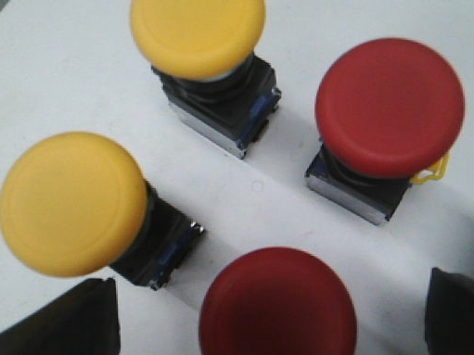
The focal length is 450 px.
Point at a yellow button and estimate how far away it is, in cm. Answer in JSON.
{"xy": [74, 195], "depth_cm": 11.7}
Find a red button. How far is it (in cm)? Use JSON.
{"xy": [278, 320], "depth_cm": 10.9}
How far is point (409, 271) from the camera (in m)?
0.18
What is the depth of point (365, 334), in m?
0.18
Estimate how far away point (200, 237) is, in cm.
19.1
